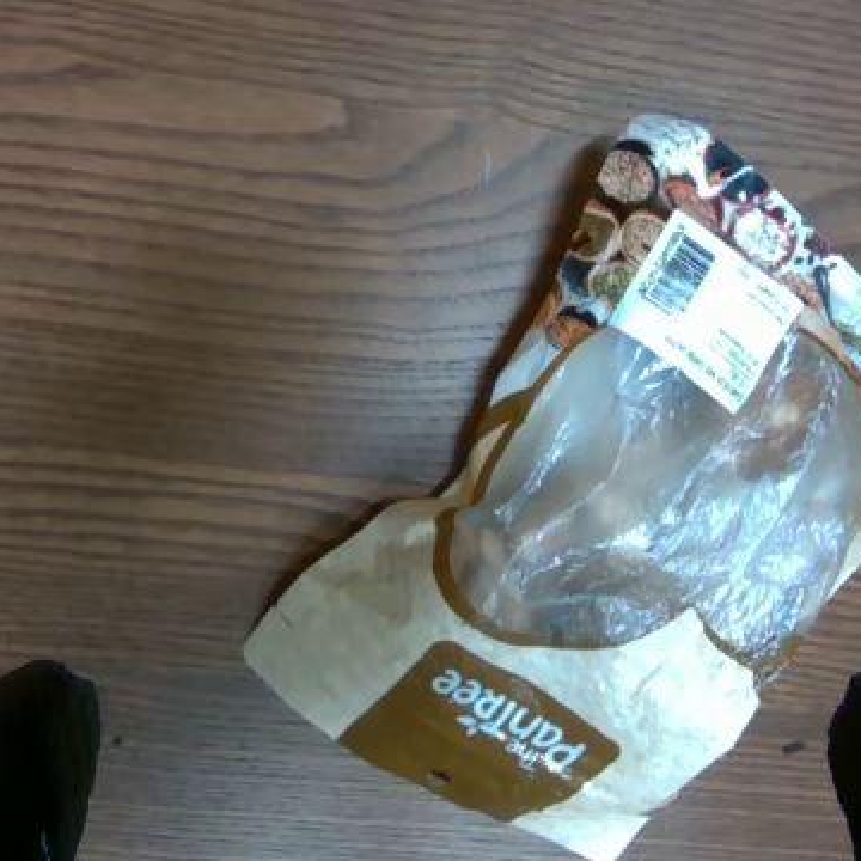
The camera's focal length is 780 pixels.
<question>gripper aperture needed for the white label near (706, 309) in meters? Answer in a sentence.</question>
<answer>It measures about 0.043m.</answer>
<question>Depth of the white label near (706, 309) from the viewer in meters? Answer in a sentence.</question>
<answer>That's 0.216m.</answer>
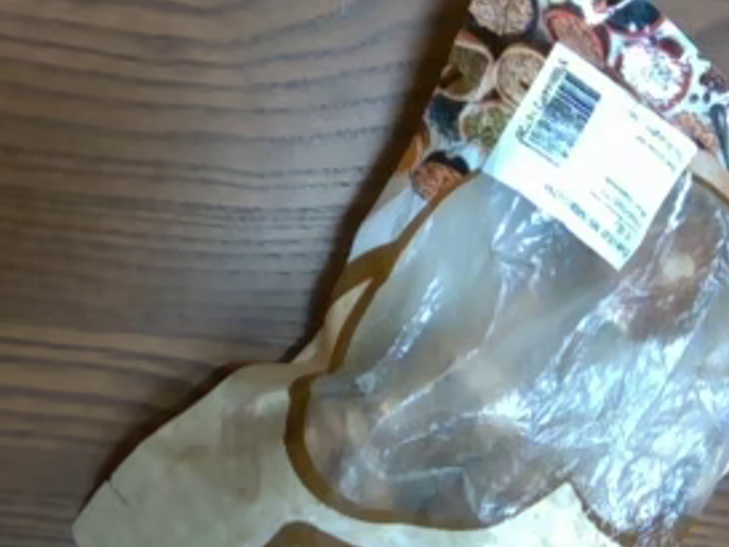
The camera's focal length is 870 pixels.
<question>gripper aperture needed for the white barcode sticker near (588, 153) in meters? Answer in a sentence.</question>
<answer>It measures about 0.045m.</answer>
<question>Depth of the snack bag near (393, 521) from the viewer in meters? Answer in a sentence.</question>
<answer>That's 0.224m.</answer>
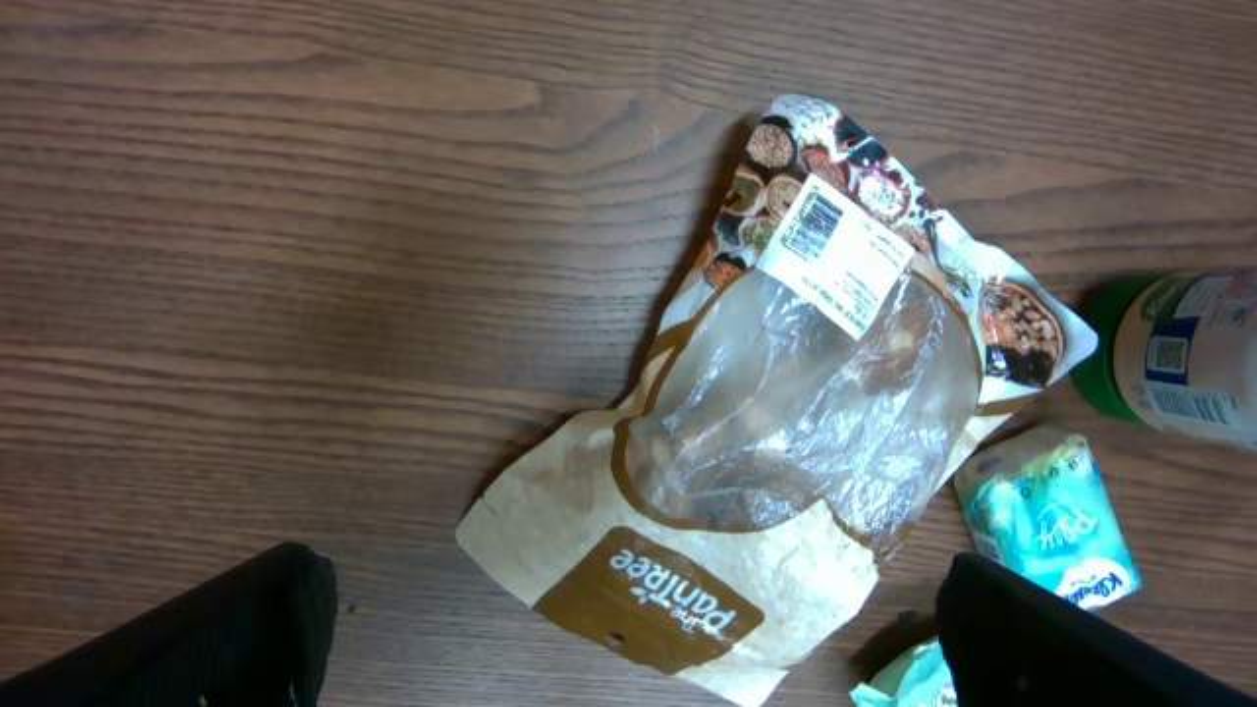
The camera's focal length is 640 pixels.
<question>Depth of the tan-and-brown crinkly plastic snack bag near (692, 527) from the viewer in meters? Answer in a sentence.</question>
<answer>That's 0.224m.</answer>
